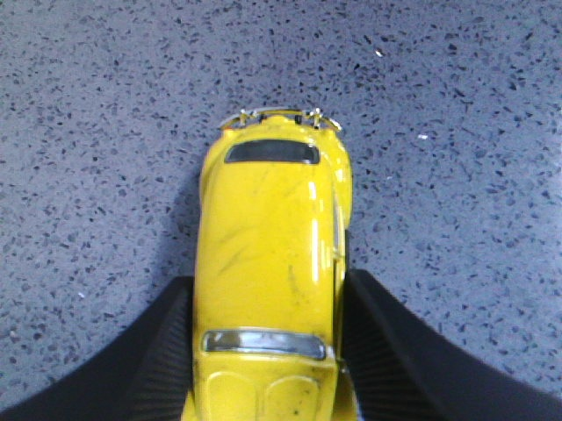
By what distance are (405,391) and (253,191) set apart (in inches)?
2.17

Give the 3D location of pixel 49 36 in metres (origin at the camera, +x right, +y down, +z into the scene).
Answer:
(-0.099, -0.066, 0.185)

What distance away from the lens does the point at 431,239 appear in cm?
14.9

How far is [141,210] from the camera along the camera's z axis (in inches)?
6.35

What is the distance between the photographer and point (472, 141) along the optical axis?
0.157m

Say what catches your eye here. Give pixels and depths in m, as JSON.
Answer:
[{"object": "yellow beetle", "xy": [268, 281], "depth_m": 0.099}]

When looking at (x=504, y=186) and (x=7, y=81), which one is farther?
(x=7, y=81)

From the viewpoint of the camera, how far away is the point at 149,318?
0.297 feet

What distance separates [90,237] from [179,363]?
0.083 m

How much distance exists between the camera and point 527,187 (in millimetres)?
151

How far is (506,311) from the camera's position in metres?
0.141

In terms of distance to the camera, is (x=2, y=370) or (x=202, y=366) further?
(x=2, y=370)

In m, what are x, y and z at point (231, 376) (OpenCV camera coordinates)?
(-0.011, 0.042, 0.097)

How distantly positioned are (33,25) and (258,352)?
0.173 m

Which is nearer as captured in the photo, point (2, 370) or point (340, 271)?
point (340, 271)

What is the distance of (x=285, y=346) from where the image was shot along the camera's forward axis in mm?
96

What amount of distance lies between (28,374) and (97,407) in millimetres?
105

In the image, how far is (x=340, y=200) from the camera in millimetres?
130
